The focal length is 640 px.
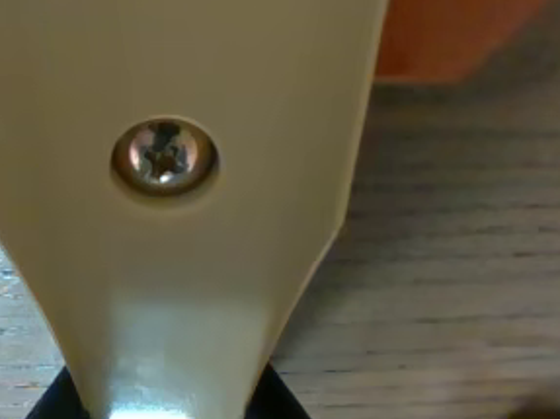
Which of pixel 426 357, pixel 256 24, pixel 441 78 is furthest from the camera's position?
pixel 426 357

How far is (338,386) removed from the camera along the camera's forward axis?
10.1 cm

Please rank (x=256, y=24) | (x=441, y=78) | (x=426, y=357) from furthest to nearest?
(x=426, y=357)
(x=441, y=78)
(x=256, y=24)

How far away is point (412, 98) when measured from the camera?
2.81 inches

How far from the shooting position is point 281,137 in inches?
2.01

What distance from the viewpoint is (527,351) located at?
101 mm

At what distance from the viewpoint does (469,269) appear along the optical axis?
0.291ft

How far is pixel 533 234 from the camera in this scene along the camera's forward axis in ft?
0.283

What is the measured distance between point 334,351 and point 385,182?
0.098 feet

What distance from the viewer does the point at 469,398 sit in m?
0.106

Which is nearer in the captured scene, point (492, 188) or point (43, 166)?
point (43, 166)

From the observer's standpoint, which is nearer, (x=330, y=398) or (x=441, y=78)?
(x=441, y=78)

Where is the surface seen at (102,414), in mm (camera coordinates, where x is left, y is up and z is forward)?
(21, -24, 73)

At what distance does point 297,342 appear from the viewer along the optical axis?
9.3 centimetres

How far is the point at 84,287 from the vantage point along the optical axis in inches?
2.31

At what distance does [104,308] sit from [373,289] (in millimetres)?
40

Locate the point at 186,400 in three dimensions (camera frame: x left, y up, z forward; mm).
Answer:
(11, -22, 73)

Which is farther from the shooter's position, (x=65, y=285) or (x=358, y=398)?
(x=358, y=398)

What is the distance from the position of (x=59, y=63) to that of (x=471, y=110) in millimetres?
47

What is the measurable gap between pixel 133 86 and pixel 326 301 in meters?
0.050

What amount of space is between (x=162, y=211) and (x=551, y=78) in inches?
1.76

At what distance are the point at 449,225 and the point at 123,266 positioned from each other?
0.043m

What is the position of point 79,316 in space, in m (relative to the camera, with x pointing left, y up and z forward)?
(0.020, -0.011, 0.061)
